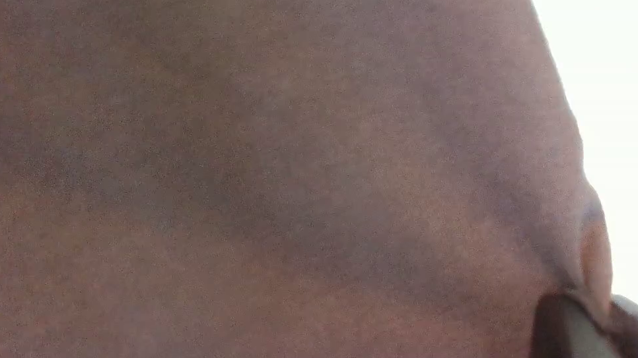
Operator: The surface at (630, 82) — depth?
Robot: 15.9 centimetres.
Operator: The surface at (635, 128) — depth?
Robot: 16.2 centimetres.
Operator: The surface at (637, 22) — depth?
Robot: 15.7 centimetres.
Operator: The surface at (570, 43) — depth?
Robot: 15.2 centimetres.
